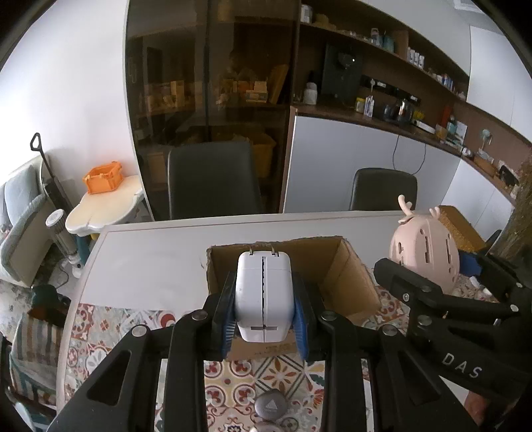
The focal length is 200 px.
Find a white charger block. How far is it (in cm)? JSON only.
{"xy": [265, 291], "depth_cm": 9.9}
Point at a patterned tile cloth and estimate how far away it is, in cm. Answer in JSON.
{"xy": [233, 384], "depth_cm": 26.5}
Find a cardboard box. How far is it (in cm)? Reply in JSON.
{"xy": [326, 261], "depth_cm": 36.8}
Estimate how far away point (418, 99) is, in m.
1.074
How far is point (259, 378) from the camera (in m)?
0.276
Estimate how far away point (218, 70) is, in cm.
76.7
